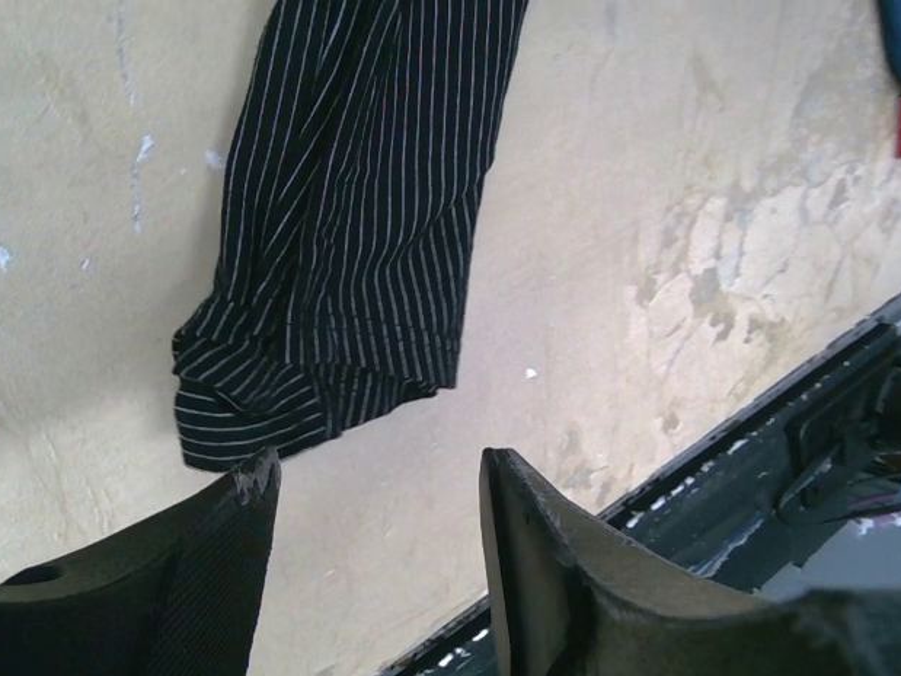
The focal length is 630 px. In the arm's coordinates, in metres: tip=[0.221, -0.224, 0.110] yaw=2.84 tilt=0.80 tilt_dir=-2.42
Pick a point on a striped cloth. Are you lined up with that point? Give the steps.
Striped cloth: at (315, 343)
Going straight down, the gripper lands at: (292, 391)
Error right in the picture: about 0.008 m
Error up in the picture: about 0.017 m
Picture right, in the arm's axes = (cos(yaw), sin(yaw)) = (cos(2.84), sin(2.84)) = (-0.955, 0.297)
Picture up, in the arm's axes = (-sin(yaw), cos(yaw)) = (-0.297, -0.955)
Move = error right * picture right + error up * picture up = 0.008 * (-0.955, 0.297) + 0.017 * (-0.297, -0.955) = (-0.013, -0.014) m
New position = tip + move = (0.221, -0.224) + (-0.013, -0.014) = (0.208, -0.238) m
Length of the move = sqrt((-0.013)^2 + (-0.014)^2) = 0.019 m
Lined up (within 0.02 m)? 0.019 < 0.02, so yes
